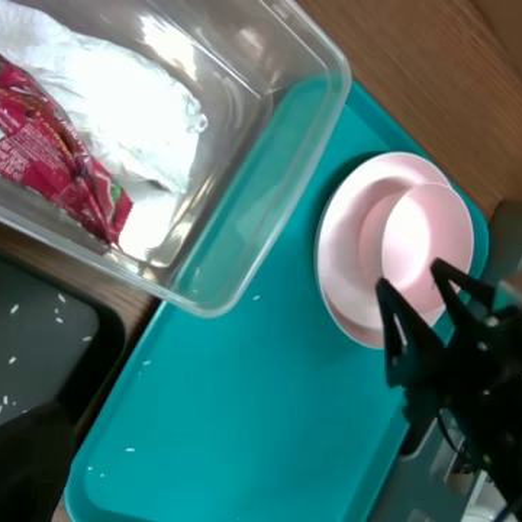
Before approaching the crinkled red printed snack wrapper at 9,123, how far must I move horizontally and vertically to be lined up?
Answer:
Translate 15.4 cm to the left and 2.9 cm up.
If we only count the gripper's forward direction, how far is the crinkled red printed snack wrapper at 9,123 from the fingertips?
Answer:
About 18.4 cm.
